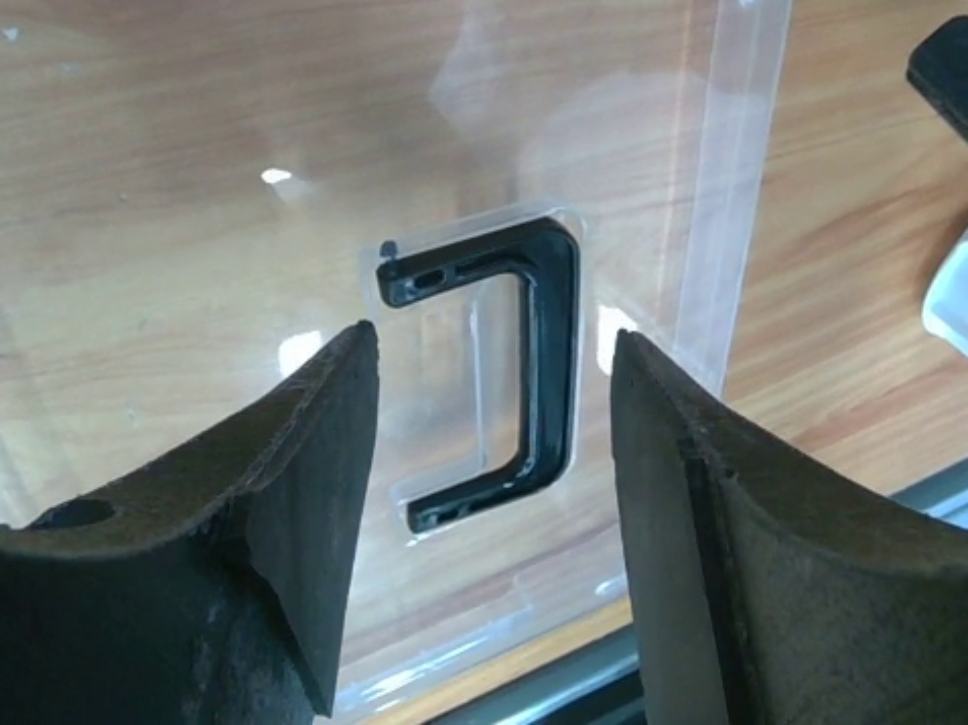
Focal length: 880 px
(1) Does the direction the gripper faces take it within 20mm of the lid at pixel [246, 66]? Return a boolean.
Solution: False
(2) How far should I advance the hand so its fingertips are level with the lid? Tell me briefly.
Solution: Approx. 37mm.
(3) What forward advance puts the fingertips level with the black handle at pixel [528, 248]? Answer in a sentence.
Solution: That'd be 32mm.
